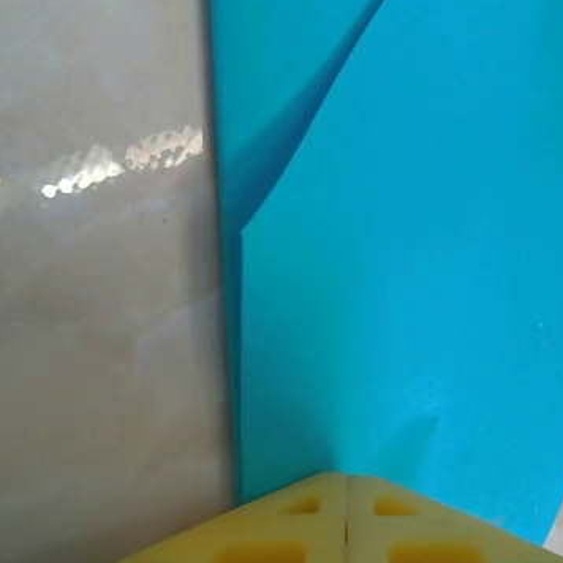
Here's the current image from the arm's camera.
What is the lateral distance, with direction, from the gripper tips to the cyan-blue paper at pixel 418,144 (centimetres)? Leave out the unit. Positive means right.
1.1

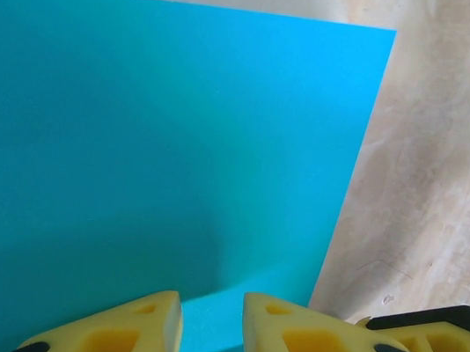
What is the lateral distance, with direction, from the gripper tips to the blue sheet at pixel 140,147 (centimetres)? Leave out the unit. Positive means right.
-1.5

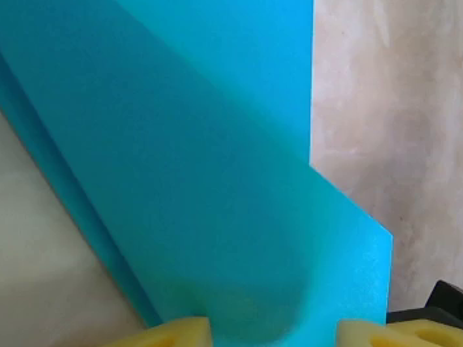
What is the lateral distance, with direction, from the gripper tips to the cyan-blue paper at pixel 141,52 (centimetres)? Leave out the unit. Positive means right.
-2.0

